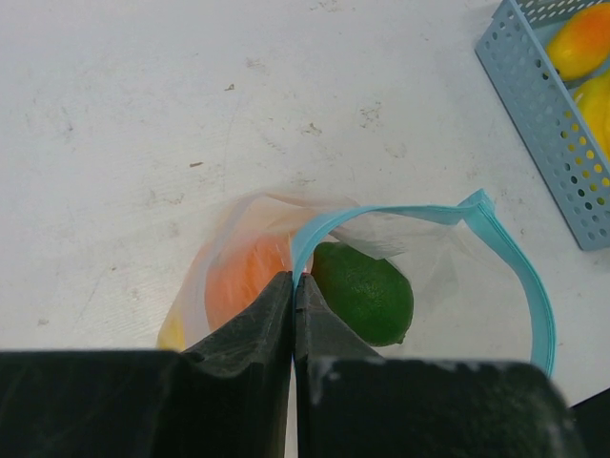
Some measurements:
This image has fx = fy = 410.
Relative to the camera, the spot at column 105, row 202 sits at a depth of 0.39 m.
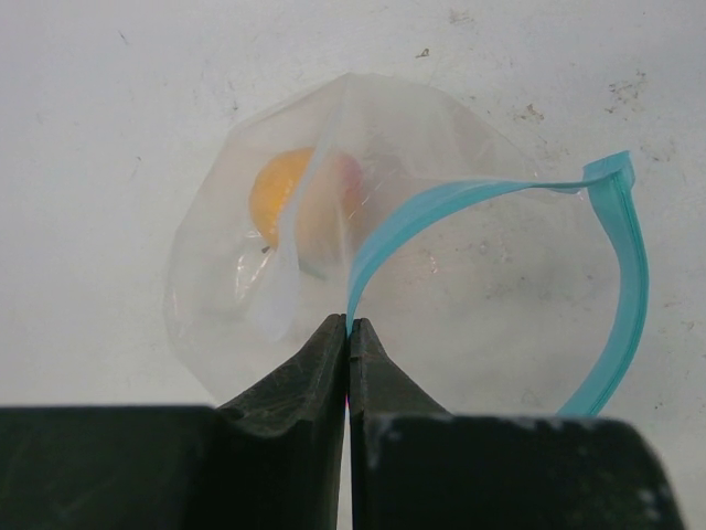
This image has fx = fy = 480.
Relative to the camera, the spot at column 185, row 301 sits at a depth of 0.40 m.
